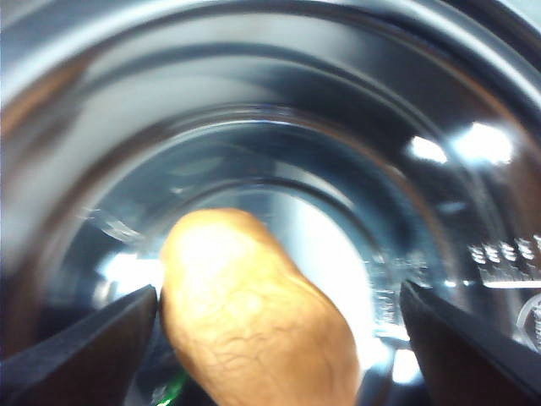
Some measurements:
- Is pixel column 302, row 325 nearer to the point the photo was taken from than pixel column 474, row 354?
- nope
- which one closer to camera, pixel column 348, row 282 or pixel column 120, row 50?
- pixel column 120, row 50
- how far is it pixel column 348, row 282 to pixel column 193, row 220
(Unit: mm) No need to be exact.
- 112 millimeters
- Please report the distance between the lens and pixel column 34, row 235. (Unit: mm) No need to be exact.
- 137 millimeters
